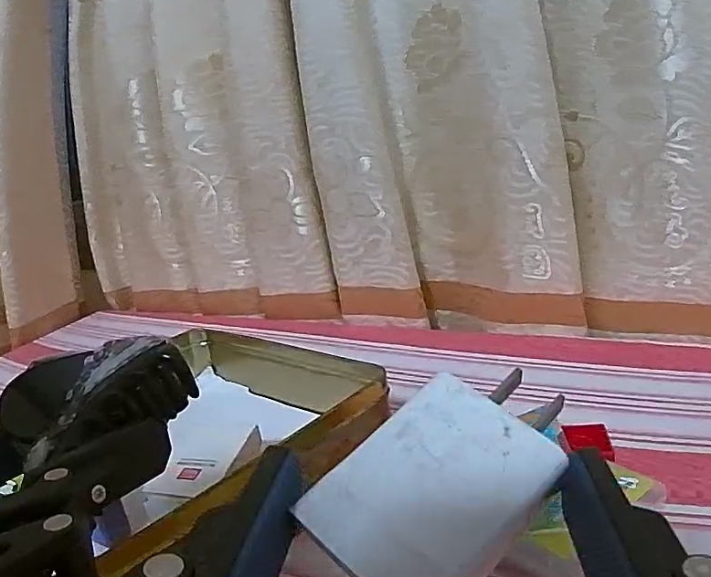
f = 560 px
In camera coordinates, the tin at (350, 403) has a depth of 29.2 cm.
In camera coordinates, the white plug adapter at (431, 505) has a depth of 9.8 cm.
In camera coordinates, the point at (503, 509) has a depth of 9.6 cm.
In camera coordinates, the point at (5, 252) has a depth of 60.6 cm.
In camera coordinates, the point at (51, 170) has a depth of 66.3 cm.
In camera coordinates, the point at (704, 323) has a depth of 42.0 cm.
